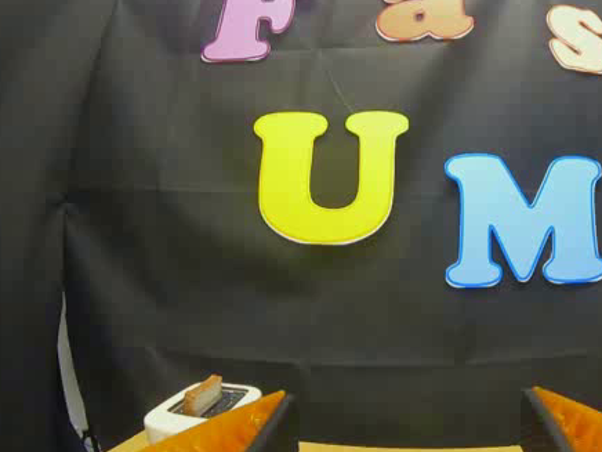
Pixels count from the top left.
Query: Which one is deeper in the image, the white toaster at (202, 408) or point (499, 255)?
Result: Point (499, 255).
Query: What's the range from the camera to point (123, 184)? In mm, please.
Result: ~955 millimetres.
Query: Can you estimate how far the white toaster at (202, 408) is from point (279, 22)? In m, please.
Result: ~0.937 metres.
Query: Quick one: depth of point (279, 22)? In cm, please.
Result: ~99.0 centimetres.
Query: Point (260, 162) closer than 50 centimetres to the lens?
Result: No.
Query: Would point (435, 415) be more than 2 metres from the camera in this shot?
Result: No.
